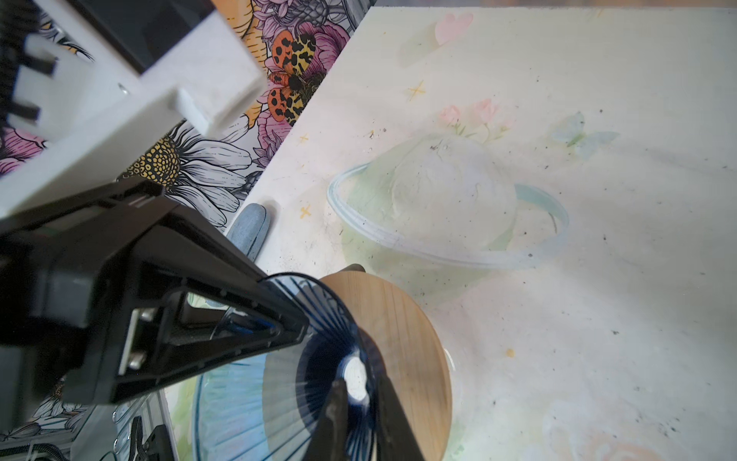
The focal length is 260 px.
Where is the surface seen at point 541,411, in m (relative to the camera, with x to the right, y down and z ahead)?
(0.134, 0.116, 0.191)

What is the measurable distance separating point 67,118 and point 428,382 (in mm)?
167

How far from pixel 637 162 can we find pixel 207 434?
0.341 metres

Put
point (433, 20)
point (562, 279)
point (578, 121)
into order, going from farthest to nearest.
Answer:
1. point (433, 20)
2. point (578, 121)
3. point (562, 279)

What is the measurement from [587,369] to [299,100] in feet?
1.846

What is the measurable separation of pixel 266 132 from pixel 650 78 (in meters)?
0.522

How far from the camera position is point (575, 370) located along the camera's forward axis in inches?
7.43

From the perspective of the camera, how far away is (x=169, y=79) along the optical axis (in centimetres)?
8.0

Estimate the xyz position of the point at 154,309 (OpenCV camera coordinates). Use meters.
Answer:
(-0.078, 0.023, 0.097)

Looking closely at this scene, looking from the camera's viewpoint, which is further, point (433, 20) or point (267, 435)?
point (433, 20)

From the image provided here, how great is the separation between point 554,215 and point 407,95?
0.235m

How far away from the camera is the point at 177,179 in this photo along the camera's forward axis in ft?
1.463

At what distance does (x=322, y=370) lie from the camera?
15.8cm

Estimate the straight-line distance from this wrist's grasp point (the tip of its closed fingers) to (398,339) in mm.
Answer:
45

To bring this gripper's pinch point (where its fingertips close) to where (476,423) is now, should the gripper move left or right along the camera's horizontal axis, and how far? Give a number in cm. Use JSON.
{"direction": "right", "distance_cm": 9.5}

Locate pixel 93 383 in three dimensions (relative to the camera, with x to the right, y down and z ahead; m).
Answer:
(-0.096, 0.046, 0.092)

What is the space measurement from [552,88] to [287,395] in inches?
13.49

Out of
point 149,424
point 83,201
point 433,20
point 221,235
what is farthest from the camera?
point 149,424

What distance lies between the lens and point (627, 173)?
0.208 meters

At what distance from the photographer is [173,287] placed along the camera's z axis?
0.097 meters

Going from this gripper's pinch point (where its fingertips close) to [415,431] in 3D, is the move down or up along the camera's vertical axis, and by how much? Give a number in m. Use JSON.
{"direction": "down", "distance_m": 0.030}

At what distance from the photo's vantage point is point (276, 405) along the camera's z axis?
0.144 m

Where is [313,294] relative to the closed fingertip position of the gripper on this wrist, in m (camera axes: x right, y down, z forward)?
(-0.023, -0.027, 0.037)

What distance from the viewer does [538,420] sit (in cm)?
19.0

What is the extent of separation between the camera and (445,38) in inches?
13.70

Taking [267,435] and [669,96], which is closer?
[267,435]

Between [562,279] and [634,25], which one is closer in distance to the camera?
[562,279]
